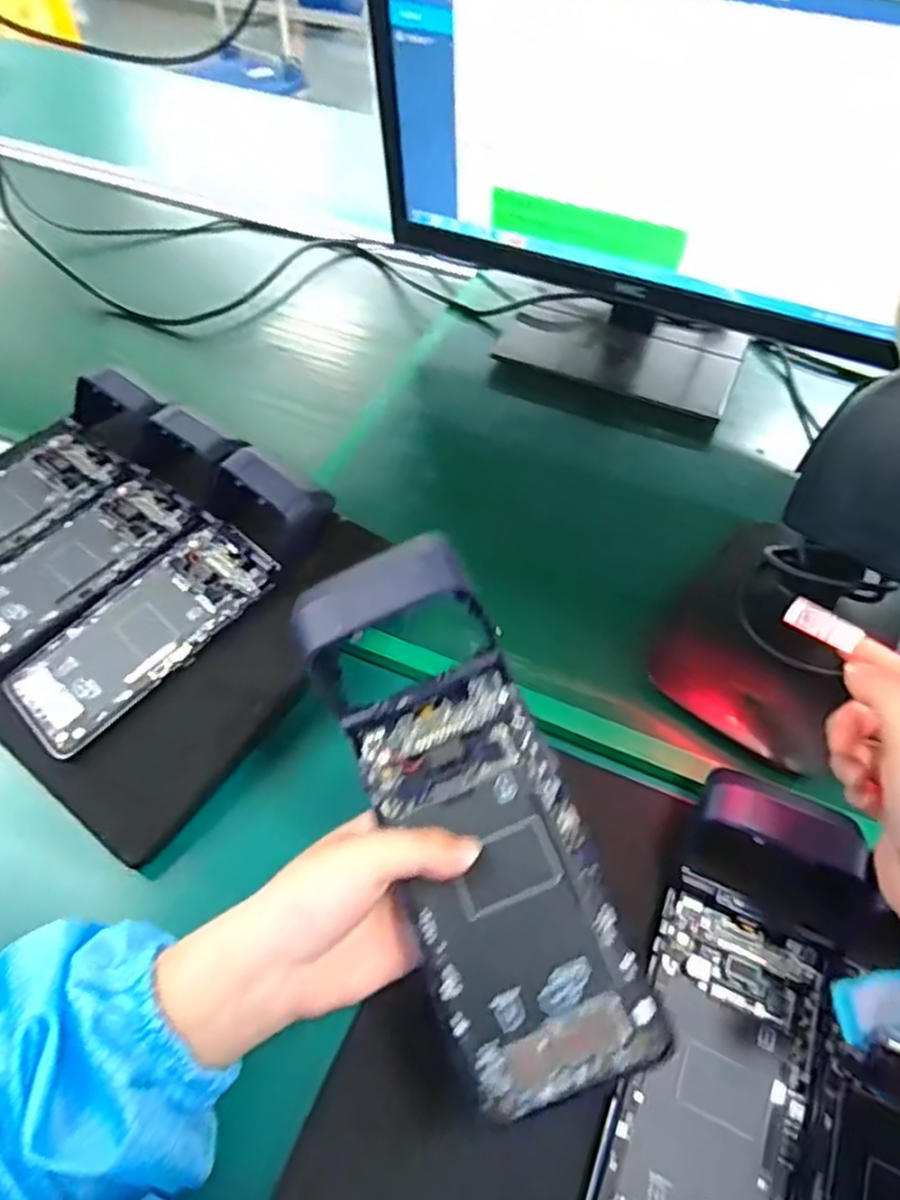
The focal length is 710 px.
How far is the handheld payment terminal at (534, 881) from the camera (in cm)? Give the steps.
Edge pixels: (352, 565), (586, 1087)
Physical size ≈ 23.8 cm
Size in the image = √((586 − 352)² + (1087 − 565)²) = 572 px
Distance = focal length × physical size ÷ size in the image = 710 × 23.8 ÷ 572 = 29.5 cm
